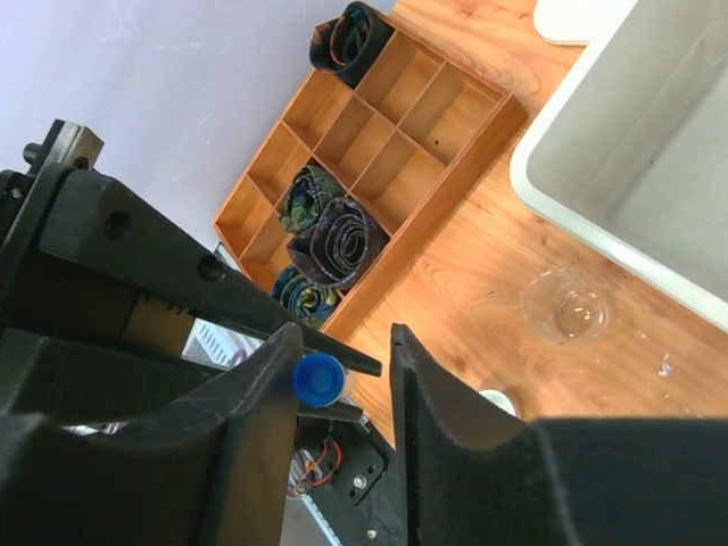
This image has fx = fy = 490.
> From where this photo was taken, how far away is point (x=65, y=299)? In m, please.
0.128
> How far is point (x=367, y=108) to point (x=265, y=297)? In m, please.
0.457
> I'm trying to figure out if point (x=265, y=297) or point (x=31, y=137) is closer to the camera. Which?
point (x=265, y=297)
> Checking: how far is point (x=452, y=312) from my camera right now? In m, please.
0.492
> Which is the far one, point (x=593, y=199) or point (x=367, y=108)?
point (x=367, y=108)
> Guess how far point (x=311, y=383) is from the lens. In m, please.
0.129
